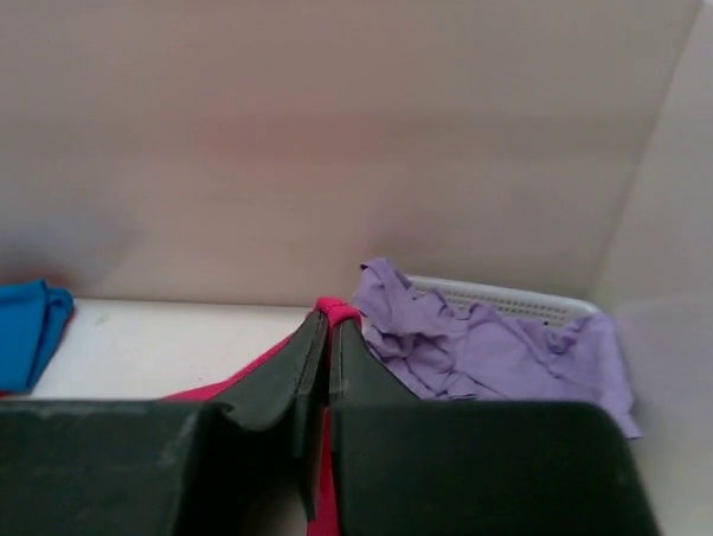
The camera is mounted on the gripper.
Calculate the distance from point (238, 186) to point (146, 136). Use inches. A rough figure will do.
6 inches
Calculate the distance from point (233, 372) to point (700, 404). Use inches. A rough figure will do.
26 inches
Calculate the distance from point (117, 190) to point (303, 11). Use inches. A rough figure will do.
16 inches
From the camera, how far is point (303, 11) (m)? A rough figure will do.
0.54 metres
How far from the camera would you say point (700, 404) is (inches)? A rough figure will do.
20 inches
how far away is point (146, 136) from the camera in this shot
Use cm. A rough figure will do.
66 centimetres
